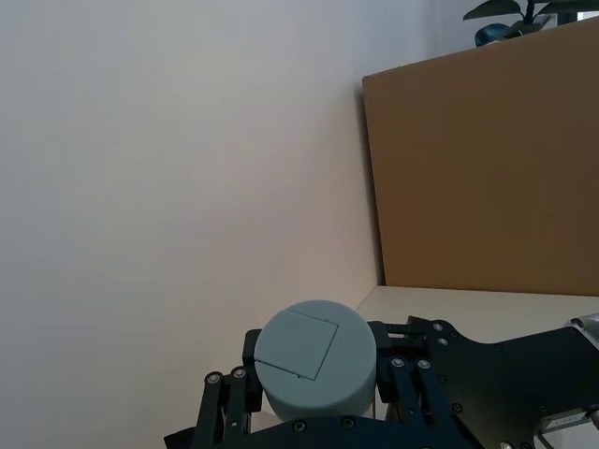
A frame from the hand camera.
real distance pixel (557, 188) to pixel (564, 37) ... 283 mm
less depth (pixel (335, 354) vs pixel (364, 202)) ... Pixel (335, 354)
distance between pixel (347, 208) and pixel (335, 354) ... 675 mm
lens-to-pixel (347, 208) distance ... 813 mm
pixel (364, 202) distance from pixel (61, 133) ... 692 mm
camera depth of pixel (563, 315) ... 699 mm
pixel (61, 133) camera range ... 313 mm
